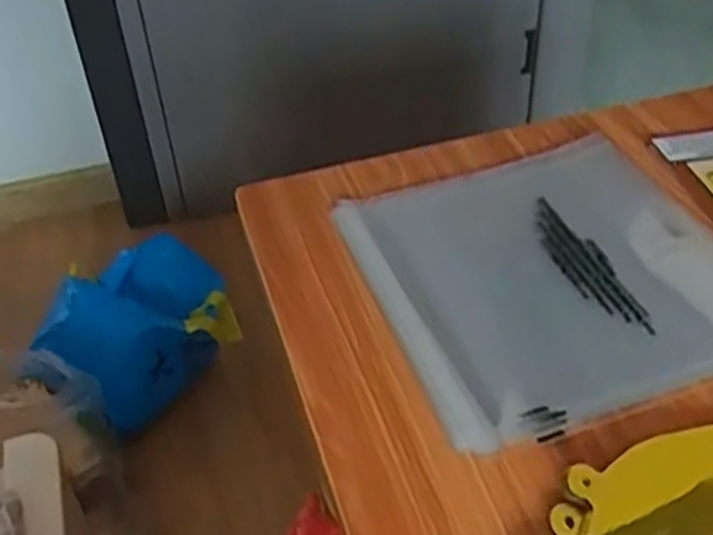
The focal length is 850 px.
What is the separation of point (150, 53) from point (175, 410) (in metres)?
0.55

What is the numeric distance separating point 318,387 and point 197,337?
0.91 m

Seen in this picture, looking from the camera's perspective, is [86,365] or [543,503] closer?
[543,503]

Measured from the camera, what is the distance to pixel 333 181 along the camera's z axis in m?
0.56

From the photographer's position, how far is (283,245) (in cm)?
51.9

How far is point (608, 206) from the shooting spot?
531 millimetres

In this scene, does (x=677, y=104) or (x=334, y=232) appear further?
(x=677, y=104)

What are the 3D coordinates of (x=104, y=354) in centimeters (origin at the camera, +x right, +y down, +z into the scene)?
(-40.0, 13.9, 135.0)

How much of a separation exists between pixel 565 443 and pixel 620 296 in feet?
0.36

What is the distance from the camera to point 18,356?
1.21 m

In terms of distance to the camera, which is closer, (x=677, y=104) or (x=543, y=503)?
(x=543, y=503)

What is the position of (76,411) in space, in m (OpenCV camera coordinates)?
(-0.391, 0.202, 1.188)

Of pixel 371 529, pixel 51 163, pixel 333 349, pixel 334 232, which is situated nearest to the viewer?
pixel 371 529

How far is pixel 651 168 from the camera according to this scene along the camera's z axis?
554 millimetres

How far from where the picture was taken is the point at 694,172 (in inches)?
21.70

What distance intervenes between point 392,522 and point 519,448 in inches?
2.87

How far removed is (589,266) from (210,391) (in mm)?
932

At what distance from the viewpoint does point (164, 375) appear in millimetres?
1361

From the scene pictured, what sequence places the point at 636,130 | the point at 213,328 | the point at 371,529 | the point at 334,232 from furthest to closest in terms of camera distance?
the point at 213,328, the point at 636,130, the point at 334,232, the point at 371,529

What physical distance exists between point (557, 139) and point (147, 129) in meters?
1.12

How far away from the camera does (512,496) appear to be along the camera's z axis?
15.34 inches

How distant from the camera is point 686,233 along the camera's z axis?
1.659 feet

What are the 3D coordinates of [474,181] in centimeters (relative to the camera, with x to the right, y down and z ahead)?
(7.6, -5.5, 54.8)
